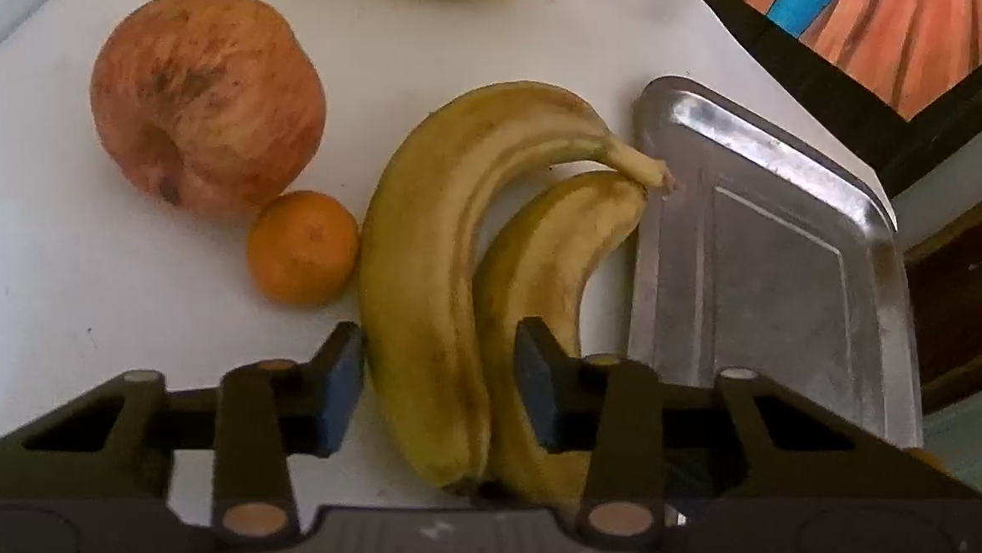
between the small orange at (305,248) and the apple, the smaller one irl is the small orange.
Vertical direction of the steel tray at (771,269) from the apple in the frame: down
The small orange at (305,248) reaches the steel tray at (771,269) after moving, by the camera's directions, 20 centimetres right, 2 centimetres down and 11 centimetres forward.
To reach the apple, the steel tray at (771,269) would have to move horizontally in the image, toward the left.
